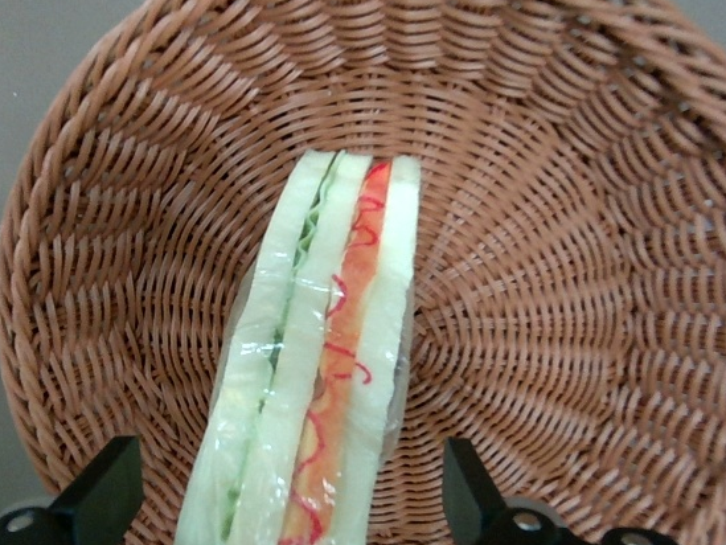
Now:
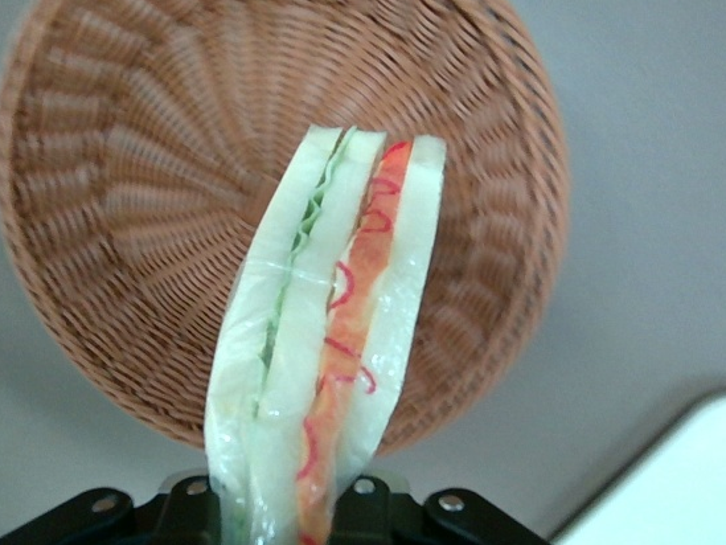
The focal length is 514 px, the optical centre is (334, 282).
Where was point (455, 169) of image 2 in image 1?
[610, 329]
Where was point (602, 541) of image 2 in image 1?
out of view
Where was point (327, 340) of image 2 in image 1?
moved
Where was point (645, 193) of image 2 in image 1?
out of view
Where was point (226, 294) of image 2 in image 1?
hidden
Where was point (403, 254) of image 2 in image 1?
moved
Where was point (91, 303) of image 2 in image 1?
[96, 415]
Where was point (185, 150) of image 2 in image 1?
hidden
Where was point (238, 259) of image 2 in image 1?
hidden
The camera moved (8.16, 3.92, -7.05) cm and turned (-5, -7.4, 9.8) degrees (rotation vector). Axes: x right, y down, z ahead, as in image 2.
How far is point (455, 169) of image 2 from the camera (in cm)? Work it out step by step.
Same point in image 1: (610, 329)
Lens distortion: small
Without the rotation = (610, 329) rotated by (5, 7.4, -9.8) degrees = (703, 229)
Disparity in x = 703 - 455 = 248 px
Pixels from centre = 703 - 334 = 369 px
Depth = (focal length * move right - pixels from centre * move ahead) / disparity = (514 * 8.16 - 369 * (-7.05)) / 248 = (4194.24 - (-2601.45)) / 248 = 6795.69 / 248 = 27.4 cm
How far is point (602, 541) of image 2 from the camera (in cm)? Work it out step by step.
Same point in image 1: out of view, so can't triangulate
Depth ~ 34.9 cm
